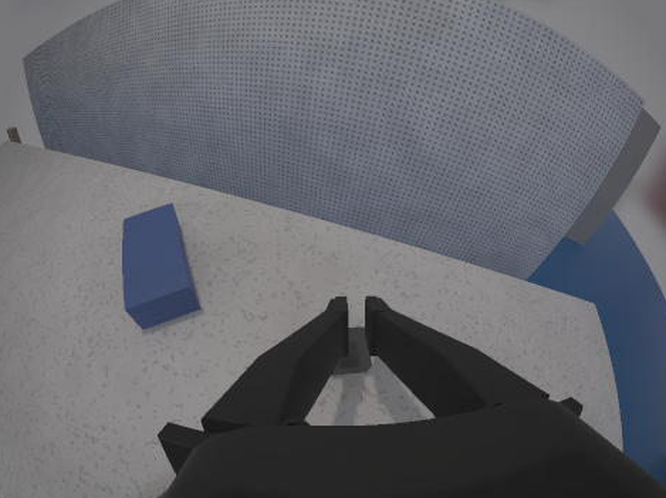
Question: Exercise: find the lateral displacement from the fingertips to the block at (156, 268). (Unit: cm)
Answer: The arm's lateral step to align the jaws with the block at (156, 268) is 15.3 centimeters left.

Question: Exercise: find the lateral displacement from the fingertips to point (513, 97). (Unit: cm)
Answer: The arm's lateral step to align the jaws with point (513, 97) is 22.8 centimeters right.

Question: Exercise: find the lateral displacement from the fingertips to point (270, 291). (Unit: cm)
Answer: The arm's lateral step to align the jaws with point (270, 291) is 6.8 centimeters left.

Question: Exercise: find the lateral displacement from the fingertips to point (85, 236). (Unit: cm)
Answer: The arm's lateral step to align the jaws with point (85, 236) is 31.1 centimeters left.

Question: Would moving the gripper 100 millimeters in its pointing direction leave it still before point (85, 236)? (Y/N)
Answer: N.

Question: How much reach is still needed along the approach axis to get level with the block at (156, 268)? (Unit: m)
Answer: The gripper's remaining advance to be level with the block at (156, 268) is 0.026 meters.

